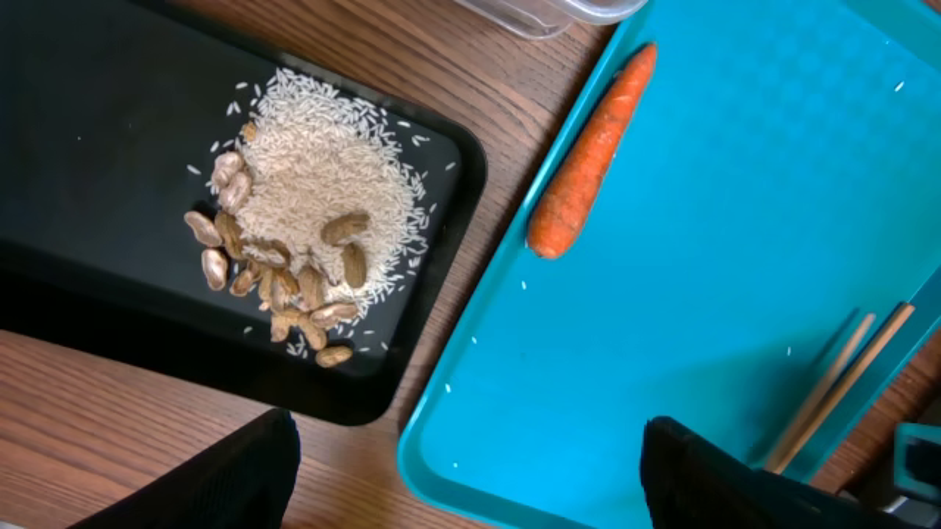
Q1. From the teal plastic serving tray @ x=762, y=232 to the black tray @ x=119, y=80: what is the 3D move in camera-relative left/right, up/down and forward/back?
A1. 14.6 inches to the left, then 3.0 inches up, then 2.3 inches back.

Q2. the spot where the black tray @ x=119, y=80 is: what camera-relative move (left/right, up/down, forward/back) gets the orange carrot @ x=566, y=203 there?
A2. 9.3 inches to the left, then 2.5 inches up, then 0.8 inches back.

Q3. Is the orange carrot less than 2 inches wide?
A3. Yes.

